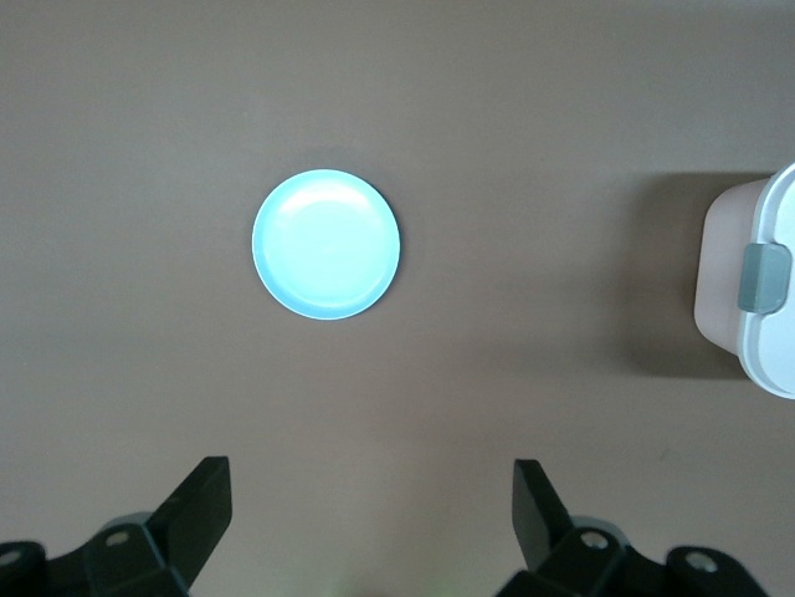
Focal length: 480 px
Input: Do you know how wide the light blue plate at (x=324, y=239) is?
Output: Roughly 7.2 in.
